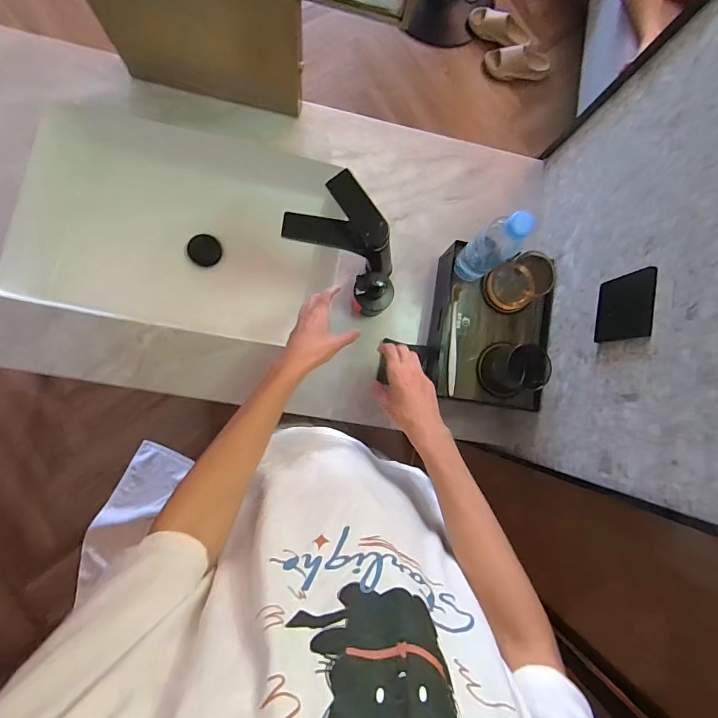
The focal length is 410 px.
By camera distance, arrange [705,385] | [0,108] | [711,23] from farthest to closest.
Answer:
[0,108] → [711,23] → [705,385]

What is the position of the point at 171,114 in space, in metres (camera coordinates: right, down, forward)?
(-0.344, -0.451, 0.763)

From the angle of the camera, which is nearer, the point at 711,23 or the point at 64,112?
the point at 711,23

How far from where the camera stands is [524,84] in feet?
5.824

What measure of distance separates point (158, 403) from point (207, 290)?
968 millimetres

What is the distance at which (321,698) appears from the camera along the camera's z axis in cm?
23.7

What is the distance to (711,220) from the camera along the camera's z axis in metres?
0.423

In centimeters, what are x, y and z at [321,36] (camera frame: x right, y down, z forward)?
(-14.6, -128.7, 162.6)

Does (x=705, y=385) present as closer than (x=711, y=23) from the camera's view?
Yes

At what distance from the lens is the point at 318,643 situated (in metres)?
0.277

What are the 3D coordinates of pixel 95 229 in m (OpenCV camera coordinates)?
(-0.493, -0.243, 0.786)

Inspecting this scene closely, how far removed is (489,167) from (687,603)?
744mm

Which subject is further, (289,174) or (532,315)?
(289,174)

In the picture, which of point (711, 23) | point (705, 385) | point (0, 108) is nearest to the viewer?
point (705, 385)

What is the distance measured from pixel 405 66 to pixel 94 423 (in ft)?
6.260

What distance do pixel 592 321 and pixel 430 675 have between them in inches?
19.49

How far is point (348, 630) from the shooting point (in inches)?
11.51

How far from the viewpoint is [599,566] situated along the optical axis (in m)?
0.578

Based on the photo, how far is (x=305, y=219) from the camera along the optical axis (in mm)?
608

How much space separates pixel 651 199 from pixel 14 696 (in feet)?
2.412

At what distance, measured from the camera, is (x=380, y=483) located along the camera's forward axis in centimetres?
54.3

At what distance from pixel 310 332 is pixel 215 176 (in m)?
0.440

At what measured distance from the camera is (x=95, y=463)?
1.591 meters
